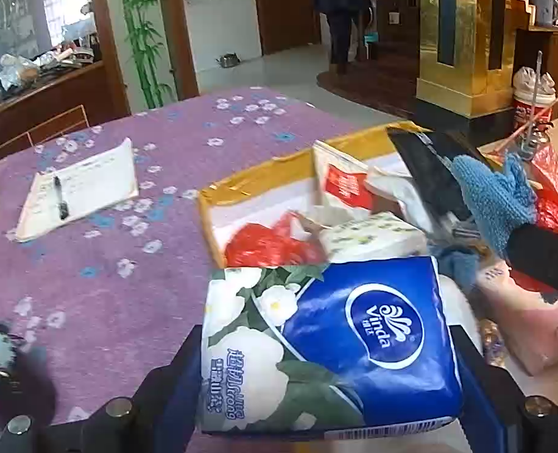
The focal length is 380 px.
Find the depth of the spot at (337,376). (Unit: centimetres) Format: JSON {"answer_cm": 9}
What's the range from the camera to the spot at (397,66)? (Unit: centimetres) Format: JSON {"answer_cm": 276}
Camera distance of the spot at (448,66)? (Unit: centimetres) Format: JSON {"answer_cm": 186}
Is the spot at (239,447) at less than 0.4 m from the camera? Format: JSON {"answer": true}
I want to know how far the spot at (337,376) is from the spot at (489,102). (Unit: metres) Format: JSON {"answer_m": 2.32}
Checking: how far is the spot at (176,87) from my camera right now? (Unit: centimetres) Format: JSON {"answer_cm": 133}
